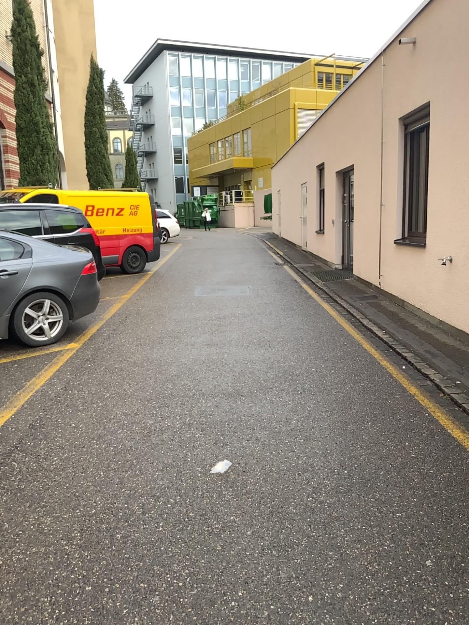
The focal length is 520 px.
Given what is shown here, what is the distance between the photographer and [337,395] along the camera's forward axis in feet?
14.0

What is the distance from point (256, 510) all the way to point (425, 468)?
111cm

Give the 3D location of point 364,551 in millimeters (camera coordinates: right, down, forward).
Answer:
(595, 1123, 2377)

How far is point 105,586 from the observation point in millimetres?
2186

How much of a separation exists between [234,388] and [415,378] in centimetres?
165

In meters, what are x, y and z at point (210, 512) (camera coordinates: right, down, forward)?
(-0.12, 1.06, 2.68)

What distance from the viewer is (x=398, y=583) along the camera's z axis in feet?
7.16

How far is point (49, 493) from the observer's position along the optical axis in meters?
2.88

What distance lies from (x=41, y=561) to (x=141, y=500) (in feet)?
1.96

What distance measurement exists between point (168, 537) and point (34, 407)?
2029mm

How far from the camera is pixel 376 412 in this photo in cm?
394

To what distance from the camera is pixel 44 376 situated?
4.68 m

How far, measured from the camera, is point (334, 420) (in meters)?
3.81

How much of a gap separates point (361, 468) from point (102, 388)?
7.52 feet

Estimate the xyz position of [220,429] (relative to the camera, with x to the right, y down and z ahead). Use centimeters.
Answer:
(-10, 87, 364)

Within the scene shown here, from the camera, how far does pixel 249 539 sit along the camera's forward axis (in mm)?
2467

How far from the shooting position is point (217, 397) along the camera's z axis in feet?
13.8

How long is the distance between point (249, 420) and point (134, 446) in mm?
866
